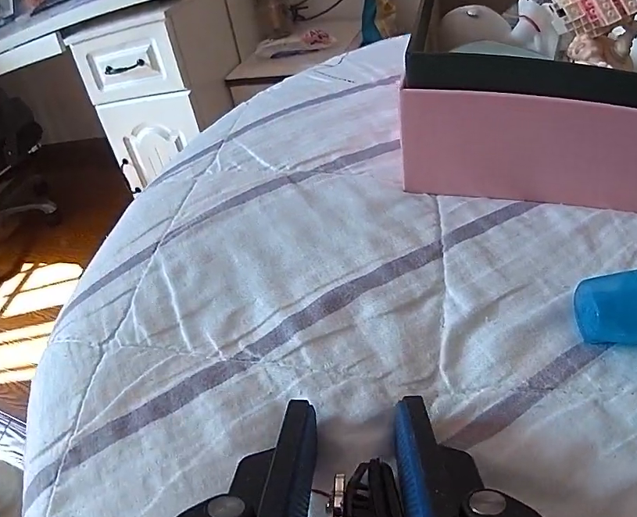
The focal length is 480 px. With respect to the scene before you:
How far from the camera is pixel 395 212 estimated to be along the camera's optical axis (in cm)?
17.8

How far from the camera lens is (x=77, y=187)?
1.74 metres

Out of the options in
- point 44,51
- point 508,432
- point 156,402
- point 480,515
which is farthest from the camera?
point 44,51

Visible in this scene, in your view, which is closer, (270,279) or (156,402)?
(156,402)

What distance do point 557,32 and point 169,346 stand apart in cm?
22.5

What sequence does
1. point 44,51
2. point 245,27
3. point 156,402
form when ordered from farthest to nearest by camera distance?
point 245,27, point 44,51, point 156,402

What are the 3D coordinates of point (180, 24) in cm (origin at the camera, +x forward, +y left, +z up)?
(90.9, 29.8, 49.8)

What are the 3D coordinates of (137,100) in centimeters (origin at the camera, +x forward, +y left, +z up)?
(102.7, 42.4, 37.1)

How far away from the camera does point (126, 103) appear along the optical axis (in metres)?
1.04

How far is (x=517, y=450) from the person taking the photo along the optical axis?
0.342 ft

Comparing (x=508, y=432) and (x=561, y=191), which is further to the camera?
(x=561, y=191)

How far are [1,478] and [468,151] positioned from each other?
50.0 cm

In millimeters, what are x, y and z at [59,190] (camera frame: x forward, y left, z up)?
(1755, 1057, 288)

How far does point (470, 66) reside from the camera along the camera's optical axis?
152mm

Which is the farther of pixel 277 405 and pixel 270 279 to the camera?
pixel 270 279

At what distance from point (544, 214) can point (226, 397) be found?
0.13m

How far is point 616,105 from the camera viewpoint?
0.464 feet

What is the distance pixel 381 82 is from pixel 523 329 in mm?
188

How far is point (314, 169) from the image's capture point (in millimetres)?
206

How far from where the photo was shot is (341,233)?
0.566 feet

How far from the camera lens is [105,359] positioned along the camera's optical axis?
14.7cm

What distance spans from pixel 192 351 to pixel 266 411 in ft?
0.11
